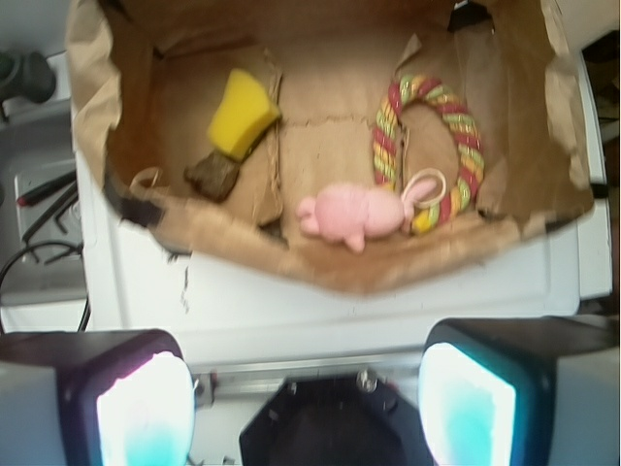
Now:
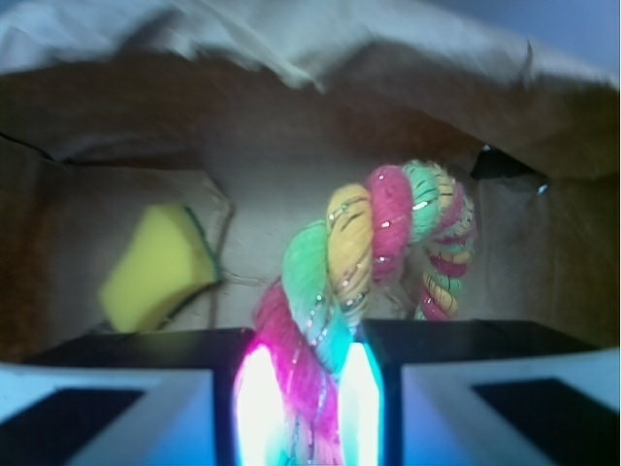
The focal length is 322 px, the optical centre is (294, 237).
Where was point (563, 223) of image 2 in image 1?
[506, 45]
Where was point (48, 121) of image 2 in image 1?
[162, 17]
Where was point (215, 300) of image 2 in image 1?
[279, 137]
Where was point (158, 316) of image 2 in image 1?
[248, 142]
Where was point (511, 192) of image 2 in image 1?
[476, 37]
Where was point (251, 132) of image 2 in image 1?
[290, 15]
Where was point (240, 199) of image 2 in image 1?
[286, 67]
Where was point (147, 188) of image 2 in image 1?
[221, 68]
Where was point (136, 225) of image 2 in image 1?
[217, 94]
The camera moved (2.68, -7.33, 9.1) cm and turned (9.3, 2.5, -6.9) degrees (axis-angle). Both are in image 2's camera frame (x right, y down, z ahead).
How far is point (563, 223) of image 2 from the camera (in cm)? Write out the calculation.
In image 1: (506, 45)
Lens distortion: too large to triangulate
Depth by eye: about 13.8 cm
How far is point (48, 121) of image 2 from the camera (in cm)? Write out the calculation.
In image 1: (162, 17)
Lens distortion: too large to triangulate
Depth by eye: about 13.3 cm
